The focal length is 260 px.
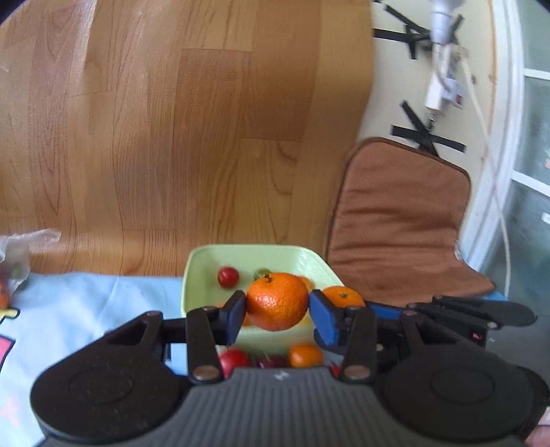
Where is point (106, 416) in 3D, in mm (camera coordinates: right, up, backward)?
(-38, -39, -35)

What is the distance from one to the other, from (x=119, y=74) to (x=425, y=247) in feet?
2.002

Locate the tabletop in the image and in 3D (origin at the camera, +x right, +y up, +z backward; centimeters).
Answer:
(86, 299), at (-24.2, -7.8, -24.2)

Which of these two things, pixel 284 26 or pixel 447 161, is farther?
pixel 447 161

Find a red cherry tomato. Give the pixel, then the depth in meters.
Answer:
(228, 277), 0.318 meters

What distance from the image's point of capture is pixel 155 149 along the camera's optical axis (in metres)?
0.290

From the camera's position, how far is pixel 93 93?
0.228 m

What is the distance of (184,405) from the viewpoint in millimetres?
43

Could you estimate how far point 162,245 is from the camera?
35.7 centimetres

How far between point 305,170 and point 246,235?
13.2cm

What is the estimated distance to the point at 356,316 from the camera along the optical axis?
3.81 inches

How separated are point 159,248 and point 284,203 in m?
0.202

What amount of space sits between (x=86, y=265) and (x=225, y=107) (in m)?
0.304

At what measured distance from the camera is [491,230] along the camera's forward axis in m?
0.466

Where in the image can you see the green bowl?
[193, 275]

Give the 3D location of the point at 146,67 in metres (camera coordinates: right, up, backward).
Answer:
(-0.169, 0.210, -0.234)

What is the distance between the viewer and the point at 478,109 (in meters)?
0.264

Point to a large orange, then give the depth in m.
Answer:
[277,301], 0.141 m

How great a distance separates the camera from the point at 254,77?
0.891 ft

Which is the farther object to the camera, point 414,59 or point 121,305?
point 414,59

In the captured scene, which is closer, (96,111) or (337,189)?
(96,111)
